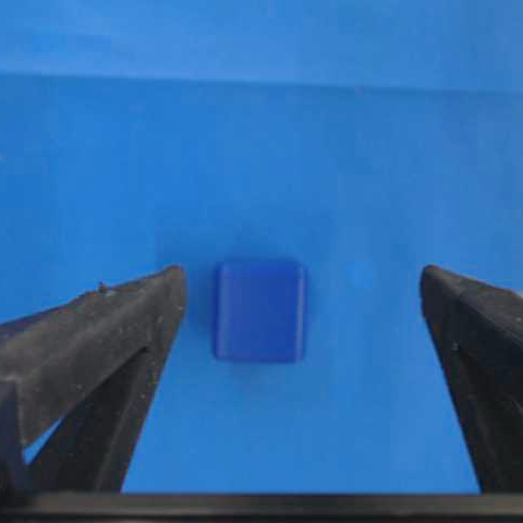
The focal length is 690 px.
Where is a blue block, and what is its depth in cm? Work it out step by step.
Position in the image: (260, 311)
Endpoints: (257, 361), (261, 258)
Size in the image = √((261 − 257)² + (361 − 258)²) = 103 px
Actual size ≈ 4.4 cm
Depth = focal length × actual size / size in the image = 690 × 4.4 / 103 = 29.5 cm
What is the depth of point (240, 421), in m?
0.33
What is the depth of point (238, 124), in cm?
31.9
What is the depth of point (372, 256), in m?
0.33
